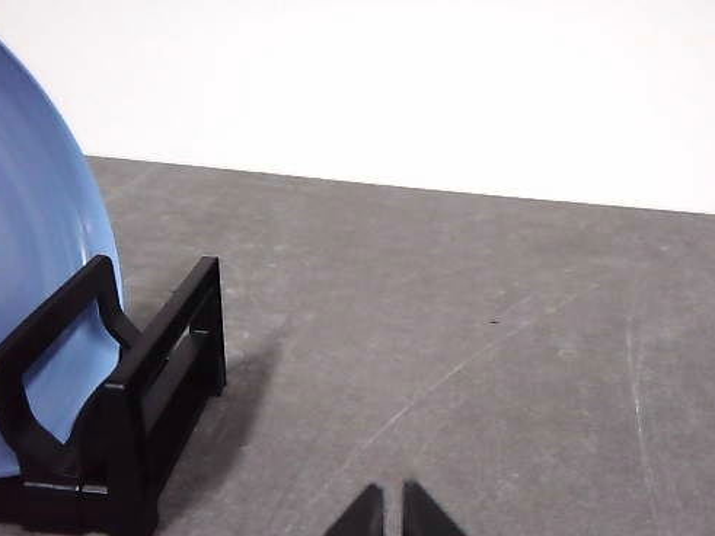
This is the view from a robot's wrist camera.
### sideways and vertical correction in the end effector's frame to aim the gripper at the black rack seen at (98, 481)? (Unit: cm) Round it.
It's 12 cm to the left and 8 cm down in the gripper's frame.

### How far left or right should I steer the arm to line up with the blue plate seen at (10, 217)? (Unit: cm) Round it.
Close to 18 cm to the left.

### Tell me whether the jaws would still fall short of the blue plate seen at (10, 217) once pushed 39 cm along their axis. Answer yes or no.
no

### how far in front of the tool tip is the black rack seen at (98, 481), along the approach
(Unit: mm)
Roughly 128 mm.

